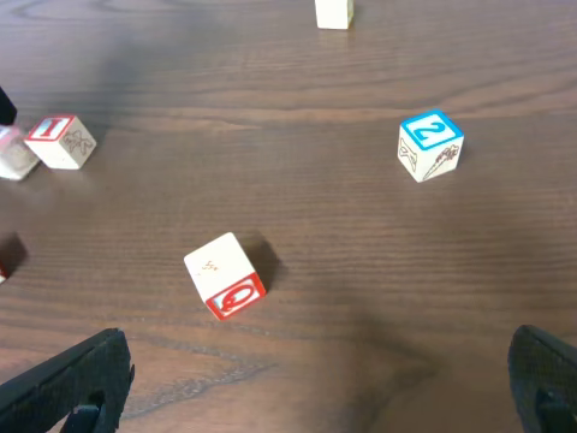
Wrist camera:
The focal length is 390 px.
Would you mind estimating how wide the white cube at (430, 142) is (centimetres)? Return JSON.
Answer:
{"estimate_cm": 4.3}
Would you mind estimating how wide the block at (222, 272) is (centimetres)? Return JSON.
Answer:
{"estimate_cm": 3.0}
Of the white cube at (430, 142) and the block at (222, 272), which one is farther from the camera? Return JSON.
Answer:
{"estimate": "white cube"}
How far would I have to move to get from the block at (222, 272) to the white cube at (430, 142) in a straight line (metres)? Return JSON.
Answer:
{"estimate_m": 0.144}
